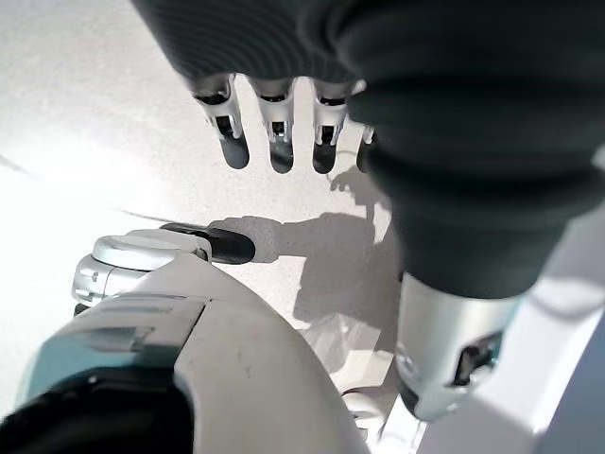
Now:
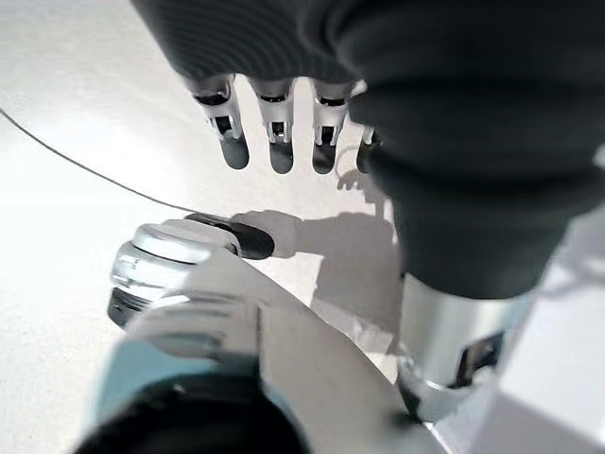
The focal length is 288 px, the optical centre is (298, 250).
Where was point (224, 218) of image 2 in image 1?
[201, 225]
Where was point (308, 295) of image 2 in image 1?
[292, 296]
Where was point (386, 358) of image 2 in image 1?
[376, 356]
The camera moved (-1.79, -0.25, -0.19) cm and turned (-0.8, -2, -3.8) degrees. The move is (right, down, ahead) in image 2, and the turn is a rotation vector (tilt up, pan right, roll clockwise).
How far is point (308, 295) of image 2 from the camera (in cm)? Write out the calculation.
Match in image 1: (292, 296)
Lens distortion: small
With the camera's turn undone = (292, 296) rotated by (0.8, 2, 3.8) degrees = (299, 292)
Disparity in x = 299 - 308 = -9 px, too small to triangulate
Depth by eye ≈ 71.7 cm
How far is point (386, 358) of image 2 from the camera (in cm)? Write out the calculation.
Match in image 1: (376, 356)
Lens distortion: small
With the camera's turn undone = (376, 356) rotated by (0.8, 2, 3.8) degrees = (379, 358)
Disparity in x = 379 - 386 = -7 px, too small to triangulate
Depth by eye ≈ 76.7 cm
